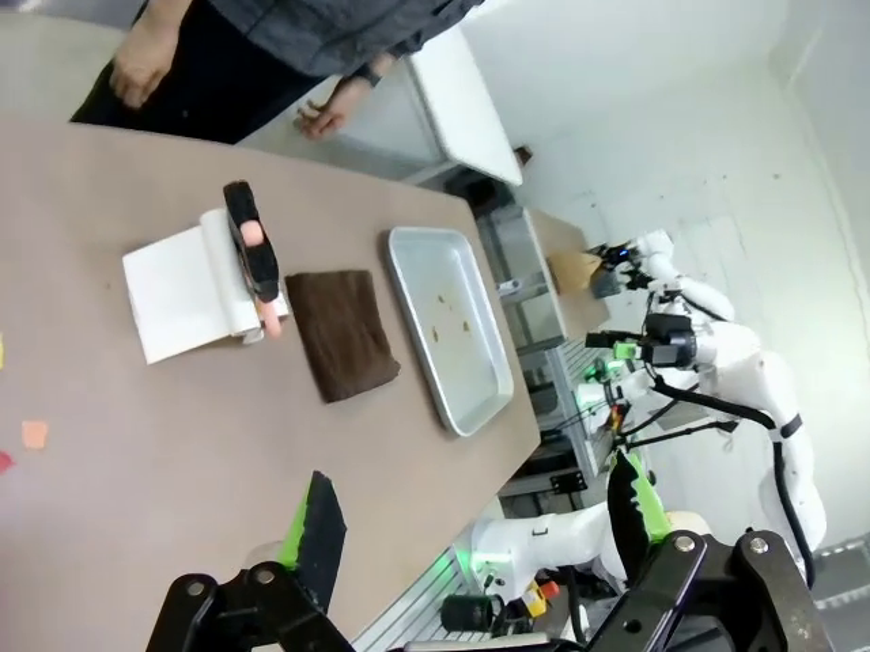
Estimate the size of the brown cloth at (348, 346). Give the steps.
Actual size ≈ 16.0 cm
Edge pixels: (325, 273), (362, 391)
Size in pixels = √((362 - 325)² + (391 - 273)²) = 124 px
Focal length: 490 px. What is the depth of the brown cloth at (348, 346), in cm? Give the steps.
Distance from the camera = focal length · actual size / size in pixels = 490 · 16.0 / 124 = 63.2 cm
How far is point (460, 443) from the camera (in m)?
0.821
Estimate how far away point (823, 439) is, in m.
3.209
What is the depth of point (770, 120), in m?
3.041
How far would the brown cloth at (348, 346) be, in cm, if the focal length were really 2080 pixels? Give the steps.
Distance from the camera = focal length · actual size / size in pixels = 2080 · 16.0 / 124 = 268.4 cm
